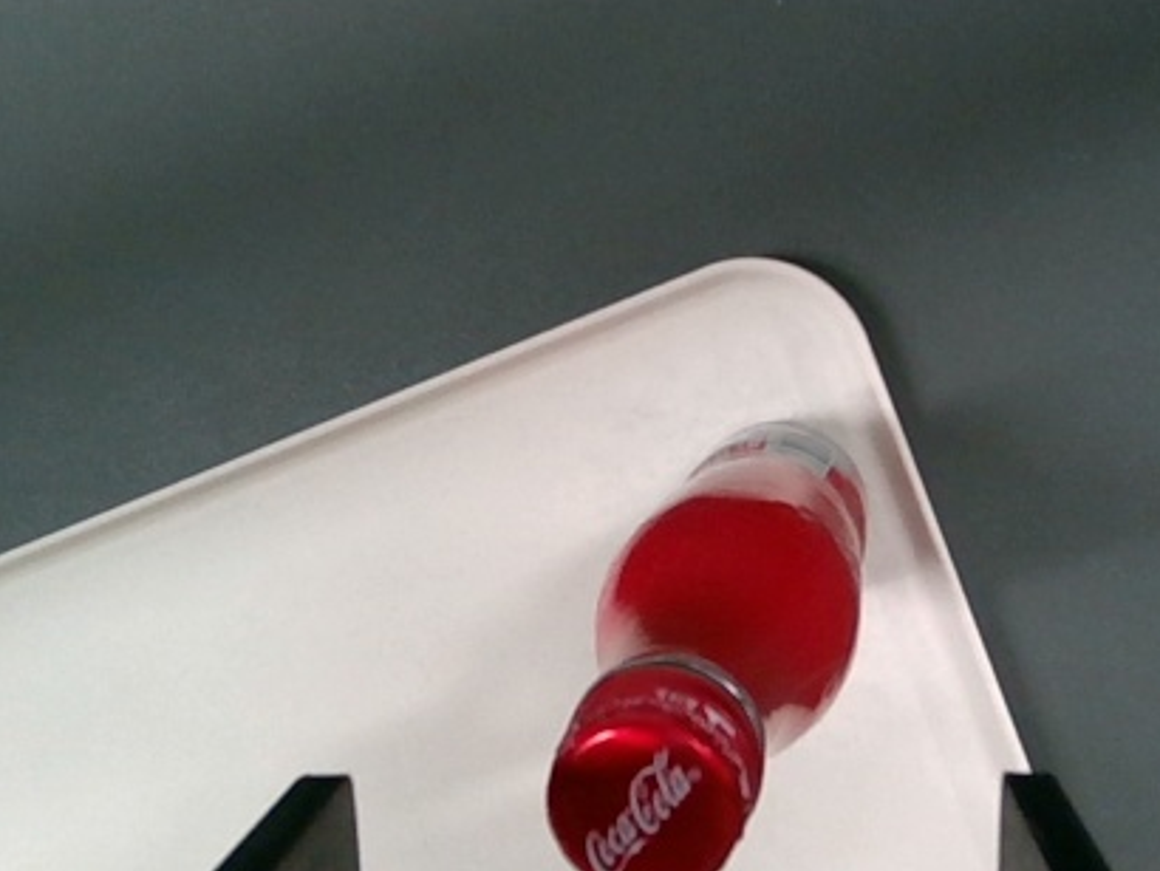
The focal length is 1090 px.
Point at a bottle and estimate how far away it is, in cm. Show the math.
Pixel: (731, 598)
Opposite edges: (604, 588), (811, 726)
Size in the image = √((811 − 604)² + (726 − 588)²) = 249 px
Physical size ≈ 4.7 cm
Depth = focal length × physical size ÷ size in the image = 1090 × 4.7 ÷ 249 = 20.6 cm
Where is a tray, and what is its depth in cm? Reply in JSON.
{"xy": [58, 725], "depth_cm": 35.4}
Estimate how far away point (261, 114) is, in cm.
32.1
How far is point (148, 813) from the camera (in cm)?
35.4
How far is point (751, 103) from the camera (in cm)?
30.6
